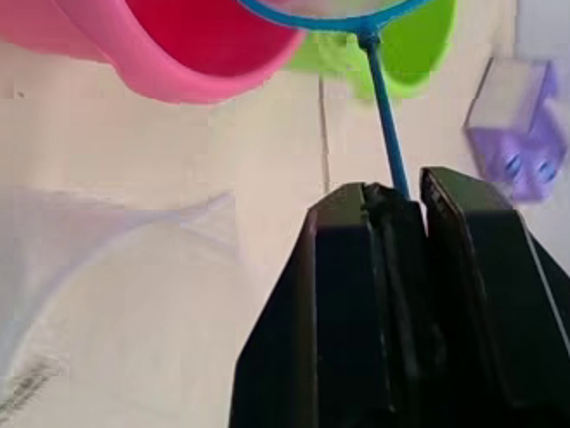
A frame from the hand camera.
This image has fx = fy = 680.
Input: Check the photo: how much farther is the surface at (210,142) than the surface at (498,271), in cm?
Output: 28 cm
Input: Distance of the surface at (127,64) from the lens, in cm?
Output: 19 cm
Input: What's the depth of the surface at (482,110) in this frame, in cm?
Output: 66 cm
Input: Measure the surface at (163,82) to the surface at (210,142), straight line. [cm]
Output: 15 cm
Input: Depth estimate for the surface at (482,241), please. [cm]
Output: 7 cm
